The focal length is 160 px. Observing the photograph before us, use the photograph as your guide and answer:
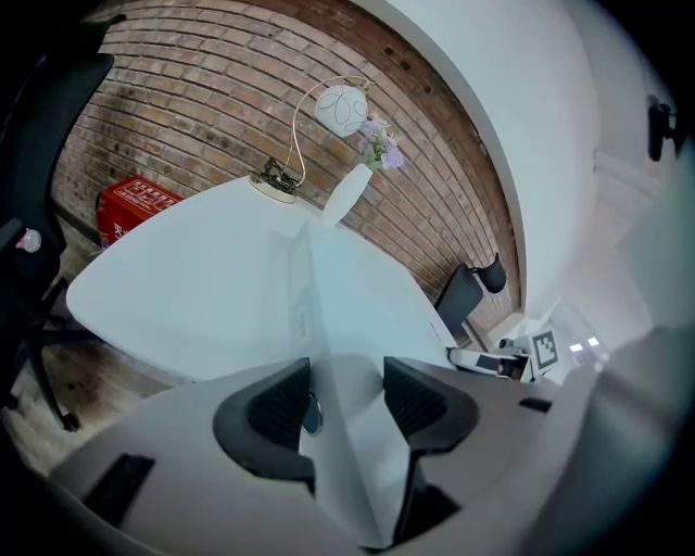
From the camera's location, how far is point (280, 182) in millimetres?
411

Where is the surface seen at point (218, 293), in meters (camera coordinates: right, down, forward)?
(-0.131, 0.017, 0.142)

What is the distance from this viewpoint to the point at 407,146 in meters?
0.507

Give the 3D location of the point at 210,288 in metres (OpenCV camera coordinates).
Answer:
(-0.141, 0.011, 0.140)

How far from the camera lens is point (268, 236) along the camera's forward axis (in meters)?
0.269

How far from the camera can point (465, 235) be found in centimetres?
82.2

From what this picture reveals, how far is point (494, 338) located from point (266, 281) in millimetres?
3174

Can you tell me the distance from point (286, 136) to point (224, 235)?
47.1 centimetres

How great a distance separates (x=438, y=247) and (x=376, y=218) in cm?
42.0

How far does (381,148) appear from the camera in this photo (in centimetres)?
36.4

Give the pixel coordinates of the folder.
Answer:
(364, 294)

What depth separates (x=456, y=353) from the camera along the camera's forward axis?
20.3cm

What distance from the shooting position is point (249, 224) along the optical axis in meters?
0.255

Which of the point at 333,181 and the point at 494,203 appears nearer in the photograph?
the point at 333,181

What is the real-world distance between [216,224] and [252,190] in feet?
0.697

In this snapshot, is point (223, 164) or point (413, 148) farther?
point (413, 148)

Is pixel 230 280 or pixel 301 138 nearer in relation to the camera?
pixel 230 280

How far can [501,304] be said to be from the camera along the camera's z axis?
1548 mm
